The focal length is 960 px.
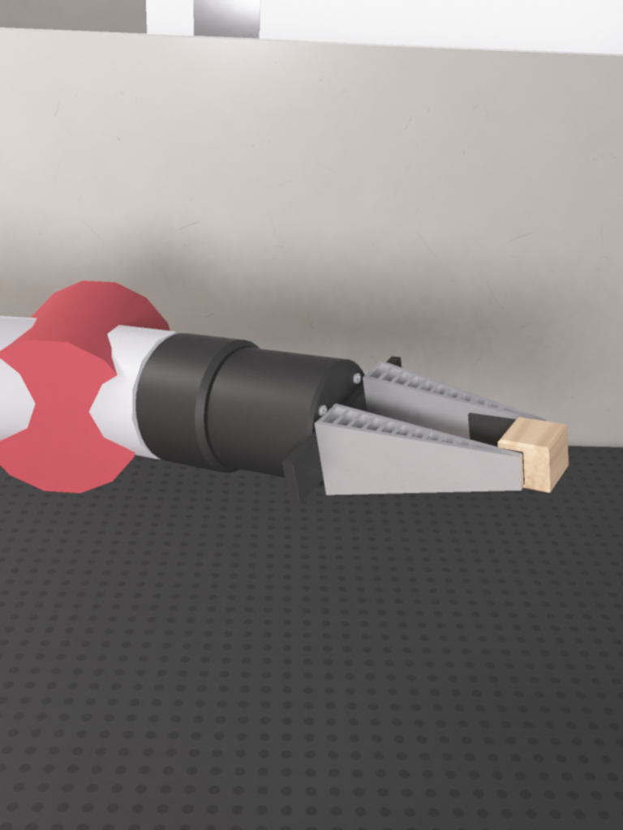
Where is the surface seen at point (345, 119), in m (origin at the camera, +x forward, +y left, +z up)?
(0.898, -0.032, 0.278)

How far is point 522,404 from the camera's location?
1.033 metres

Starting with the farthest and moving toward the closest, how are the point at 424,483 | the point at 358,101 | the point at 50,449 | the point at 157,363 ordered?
the point at 358,101 > the point at 50,449 > the point at 157,363 > the point at 424,483

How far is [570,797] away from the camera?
601mm

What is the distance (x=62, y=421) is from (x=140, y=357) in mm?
59

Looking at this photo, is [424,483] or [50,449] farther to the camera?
[50,449]

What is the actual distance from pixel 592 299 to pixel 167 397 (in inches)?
24.77

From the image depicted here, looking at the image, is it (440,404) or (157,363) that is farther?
(157,363)

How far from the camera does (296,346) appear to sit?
0.998 m

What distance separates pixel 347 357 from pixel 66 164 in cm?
33.8

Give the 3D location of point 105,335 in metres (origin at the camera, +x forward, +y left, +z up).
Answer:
(0.517, 0.111, 0.043)

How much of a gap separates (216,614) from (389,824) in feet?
0.758

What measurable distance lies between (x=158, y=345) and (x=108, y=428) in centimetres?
5.3

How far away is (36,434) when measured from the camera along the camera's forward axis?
0.516 m

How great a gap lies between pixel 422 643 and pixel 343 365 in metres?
0.343

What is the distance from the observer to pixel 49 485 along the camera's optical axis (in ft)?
1.739

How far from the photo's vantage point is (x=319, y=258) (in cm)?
95.7

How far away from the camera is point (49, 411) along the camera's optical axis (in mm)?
510

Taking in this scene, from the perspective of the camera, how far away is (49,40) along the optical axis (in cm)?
86.2

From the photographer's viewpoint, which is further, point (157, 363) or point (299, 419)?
point (157, 363)

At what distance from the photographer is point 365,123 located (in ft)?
2.953

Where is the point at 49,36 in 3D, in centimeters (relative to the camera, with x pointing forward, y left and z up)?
(86.1, 23.6, 34.2)

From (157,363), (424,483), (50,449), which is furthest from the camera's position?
(50,449)
